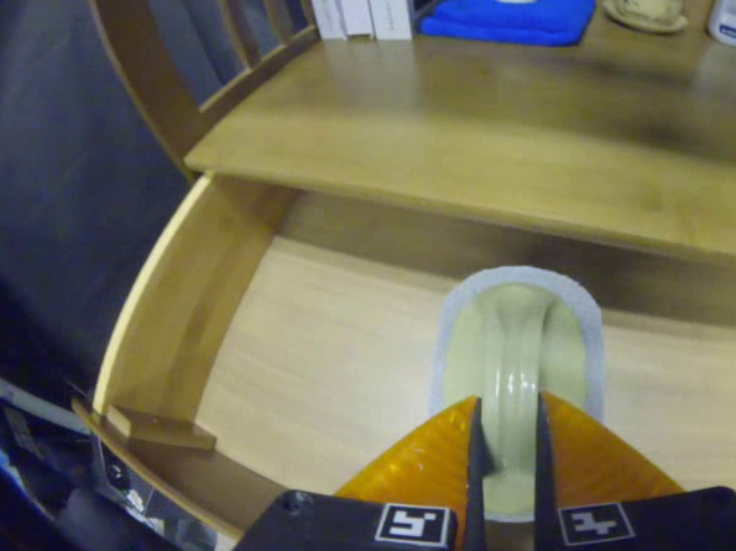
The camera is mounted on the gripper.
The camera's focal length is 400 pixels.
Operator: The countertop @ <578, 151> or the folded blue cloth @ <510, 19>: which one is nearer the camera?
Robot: The countertop
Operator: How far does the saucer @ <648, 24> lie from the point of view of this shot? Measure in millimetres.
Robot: 216 millimetres
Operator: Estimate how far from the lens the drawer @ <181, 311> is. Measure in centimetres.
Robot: 28.2 centimetres
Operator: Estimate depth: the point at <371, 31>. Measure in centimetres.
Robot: 30.0 centimetres
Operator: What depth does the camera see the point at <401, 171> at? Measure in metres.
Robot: 0.199 metres
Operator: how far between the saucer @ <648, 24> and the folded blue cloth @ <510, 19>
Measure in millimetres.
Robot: 133 millimetres
